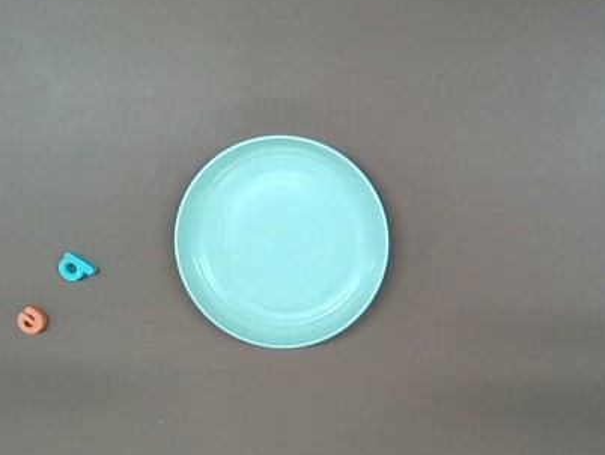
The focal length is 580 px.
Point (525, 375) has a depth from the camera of 55.6 centimeters.
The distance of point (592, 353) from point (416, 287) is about 18.7 centimeters.
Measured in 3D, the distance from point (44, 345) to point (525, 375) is 48.5 centimeters.
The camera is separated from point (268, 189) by 56.0 centimeters.
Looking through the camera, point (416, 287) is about 56.0 centimeters away.
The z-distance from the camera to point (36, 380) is 60.1 centimeters.
